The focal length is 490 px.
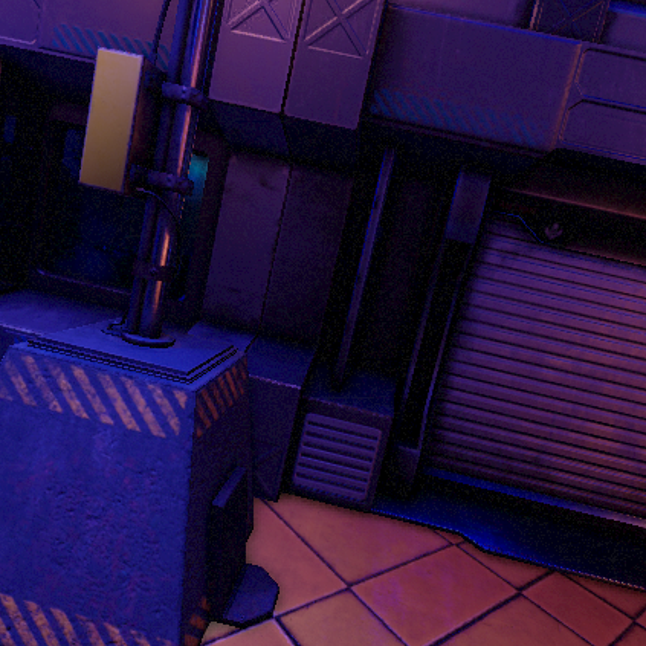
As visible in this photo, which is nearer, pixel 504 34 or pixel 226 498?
pixel 226 498

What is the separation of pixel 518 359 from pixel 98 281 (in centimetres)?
323

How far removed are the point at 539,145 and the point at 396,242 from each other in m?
1.08

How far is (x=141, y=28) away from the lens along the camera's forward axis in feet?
9.48

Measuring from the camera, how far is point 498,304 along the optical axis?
3431mm

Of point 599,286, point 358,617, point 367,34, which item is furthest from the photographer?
point 599,286

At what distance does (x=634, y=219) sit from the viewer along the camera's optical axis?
10.1 feet

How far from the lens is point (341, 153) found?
3.00 m

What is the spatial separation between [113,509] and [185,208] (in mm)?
2515

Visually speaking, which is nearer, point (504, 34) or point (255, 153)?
point (504, 34)

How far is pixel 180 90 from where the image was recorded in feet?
6.23

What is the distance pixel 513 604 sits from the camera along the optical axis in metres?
2.53

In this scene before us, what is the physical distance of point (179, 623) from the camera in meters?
1.71

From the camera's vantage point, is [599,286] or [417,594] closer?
[417,594]

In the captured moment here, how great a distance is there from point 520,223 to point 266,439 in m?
2.22

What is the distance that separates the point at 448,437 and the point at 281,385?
143cm

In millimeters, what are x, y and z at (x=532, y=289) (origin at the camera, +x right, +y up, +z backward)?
(1481, 240, -3392)

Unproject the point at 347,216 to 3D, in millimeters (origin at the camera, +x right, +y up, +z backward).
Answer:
(172, 732, -3324)

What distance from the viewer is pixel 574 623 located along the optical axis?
2.47 metres

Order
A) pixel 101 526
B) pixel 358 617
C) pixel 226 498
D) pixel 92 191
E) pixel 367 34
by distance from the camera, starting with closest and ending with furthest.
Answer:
1. pixel 101 526
2. pixel 226 498
3. pixel 358 617
4. pixel 367 34
5. pixel 92 191

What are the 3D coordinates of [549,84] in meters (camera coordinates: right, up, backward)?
(1.27, 1.34, -2.68)

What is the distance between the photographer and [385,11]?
2.69 metres

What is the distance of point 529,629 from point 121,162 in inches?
109
